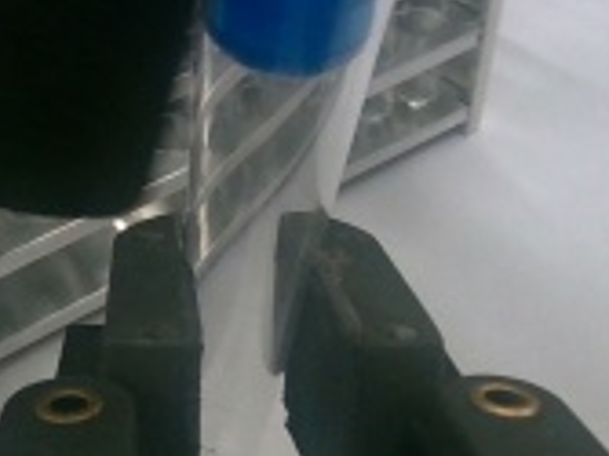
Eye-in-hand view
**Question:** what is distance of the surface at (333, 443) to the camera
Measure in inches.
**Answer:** 3.3 inches

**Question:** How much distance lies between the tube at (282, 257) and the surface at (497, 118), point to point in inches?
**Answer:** 9.5 inches

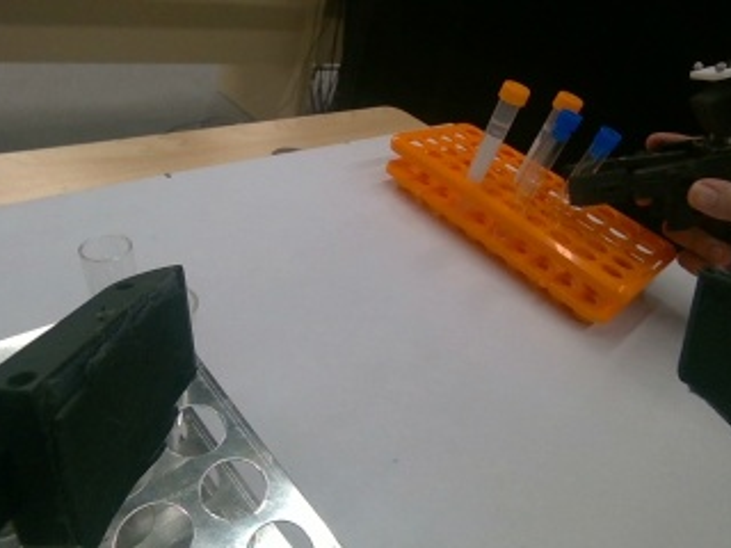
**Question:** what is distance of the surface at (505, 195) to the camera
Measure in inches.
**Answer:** 16.0 inches

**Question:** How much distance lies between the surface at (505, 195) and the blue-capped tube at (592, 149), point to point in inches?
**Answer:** 3.0 inches

